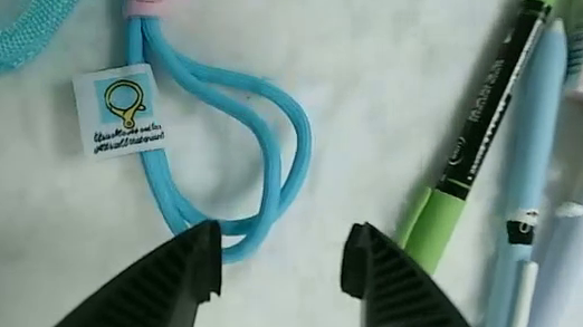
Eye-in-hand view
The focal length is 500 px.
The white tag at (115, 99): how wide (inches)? 1.0 in, roughly.
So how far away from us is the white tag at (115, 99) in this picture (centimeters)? I'd say 17.1 cm.
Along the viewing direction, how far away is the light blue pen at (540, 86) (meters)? Close to 0.186 m.
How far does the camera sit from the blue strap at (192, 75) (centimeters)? Estimated at 17.2 cm.
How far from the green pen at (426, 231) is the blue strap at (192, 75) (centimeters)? ~10.3 cm
